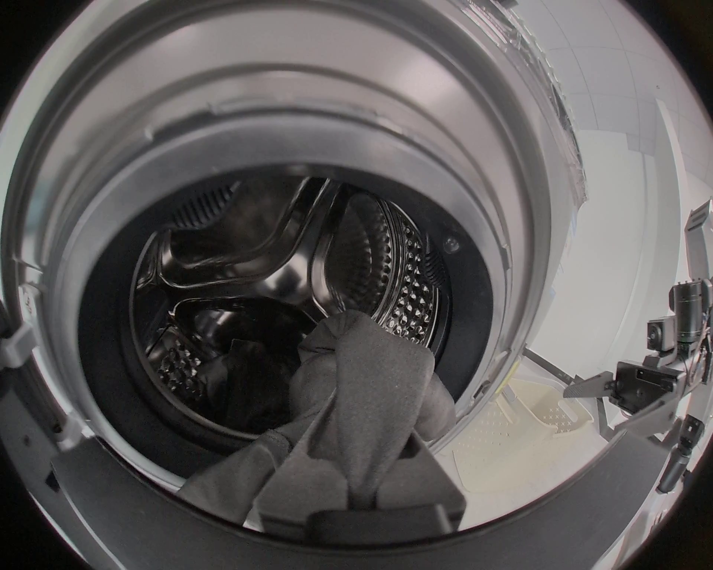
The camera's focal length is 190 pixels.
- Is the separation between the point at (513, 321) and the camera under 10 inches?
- Yes.
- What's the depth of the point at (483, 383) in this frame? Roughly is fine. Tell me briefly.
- Roughly 7 inches.
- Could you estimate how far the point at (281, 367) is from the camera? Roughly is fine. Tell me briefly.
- It's about 13 inches away.
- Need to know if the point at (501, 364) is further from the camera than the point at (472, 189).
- Yes.
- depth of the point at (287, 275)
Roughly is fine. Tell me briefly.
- I'd estimate 13 inches.
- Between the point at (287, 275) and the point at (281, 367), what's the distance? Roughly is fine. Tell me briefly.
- I get 7 inches.
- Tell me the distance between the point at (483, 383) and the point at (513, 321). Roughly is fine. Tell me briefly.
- Just about 3 inches.
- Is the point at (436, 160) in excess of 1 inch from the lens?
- Yes.
